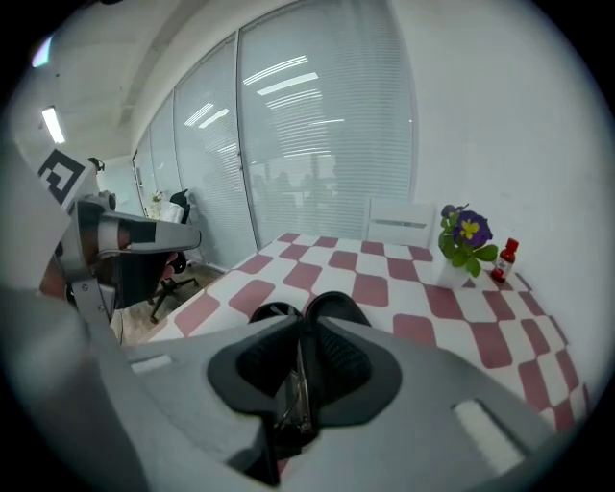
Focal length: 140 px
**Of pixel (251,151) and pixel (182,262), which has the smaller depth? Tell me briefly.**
pixel (251,151)

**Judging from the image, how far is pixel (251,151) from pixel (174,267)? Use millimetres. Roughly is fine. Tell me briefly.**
That's roughly 1413 mm.

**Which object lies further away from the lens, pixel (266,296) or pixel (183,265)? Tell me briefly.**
It's pixel (183,265).

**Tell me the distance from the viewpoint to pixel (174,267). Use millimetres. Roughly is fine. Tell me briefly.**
1218 mm or so.

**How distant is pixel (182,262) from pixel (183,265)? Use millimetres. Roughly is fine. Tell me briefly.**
It comes to 37 mm.

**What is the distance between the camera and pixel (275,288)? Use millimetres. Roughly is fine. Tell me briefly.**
It's about 262 mm away.

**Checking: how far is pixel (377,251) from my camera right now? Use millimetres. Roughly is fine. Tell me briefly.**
Roughly 363 mm from the viewpoint.

